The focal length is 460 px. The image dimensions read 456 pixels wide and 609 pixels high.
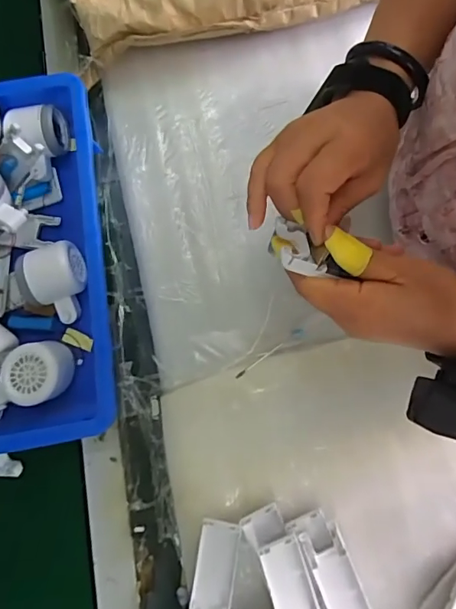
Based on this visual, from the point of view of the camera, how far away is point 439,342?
0.29 m

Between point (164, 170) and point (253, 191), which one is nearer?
point (253, 191)

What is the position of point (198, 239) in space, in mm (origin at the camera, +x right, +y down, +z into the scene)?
(-32, -81, 529)

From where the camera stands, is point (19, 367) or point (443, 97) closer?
point (443, 97)

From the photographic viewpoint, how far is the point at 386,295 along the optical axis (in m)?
0.28

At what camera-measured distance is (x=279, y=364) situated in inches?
20.52

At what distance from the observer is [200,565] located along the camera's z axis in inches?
20.03

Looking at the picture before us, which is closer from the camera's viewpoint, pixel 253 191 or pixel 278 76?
pixel 253 191

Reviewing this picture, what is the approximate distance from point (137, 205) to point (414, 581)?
0.47 meters

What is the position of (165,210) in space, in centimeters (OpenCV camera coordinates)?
(-7.1, -11.5, 52.8)

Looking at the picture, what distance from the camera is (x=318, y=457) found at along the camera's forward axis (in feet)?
1.69

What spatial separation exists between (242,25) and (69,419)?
453 mm

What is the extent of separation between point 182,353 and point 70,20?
421 mm

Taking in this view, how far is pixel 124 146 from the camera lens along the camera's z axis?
0.53 meters

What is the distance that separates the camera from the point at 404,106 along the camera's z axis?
0.30m

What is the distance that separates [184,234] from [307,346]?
0.18 meters

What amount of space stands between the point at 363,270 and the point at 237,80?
354 millimetres

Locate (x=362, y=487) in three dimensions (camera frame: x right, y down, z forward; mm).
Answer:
(137, 172, 509)

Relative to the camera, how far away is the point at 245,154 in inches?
20.58

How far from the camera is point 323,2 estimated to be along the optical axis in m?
0.48

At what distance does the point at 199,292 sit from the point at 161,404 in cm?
12.2
